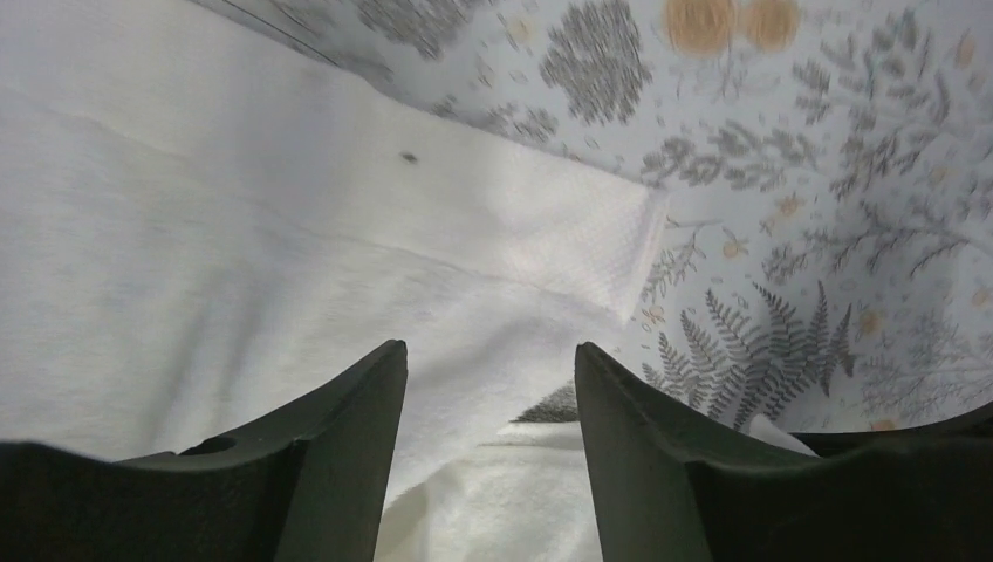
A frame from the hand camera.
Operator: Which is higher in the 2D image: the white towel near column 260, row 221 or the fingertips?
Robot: the white towel near column 260, row 221
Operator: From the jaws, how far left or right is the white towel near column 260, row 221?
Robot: left by 12.1 cm
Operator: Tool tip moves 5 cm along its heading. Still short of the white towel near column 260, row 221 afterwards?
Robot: yes
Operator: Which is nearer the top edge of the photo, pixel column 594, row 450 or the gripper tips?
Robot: the gripper tips
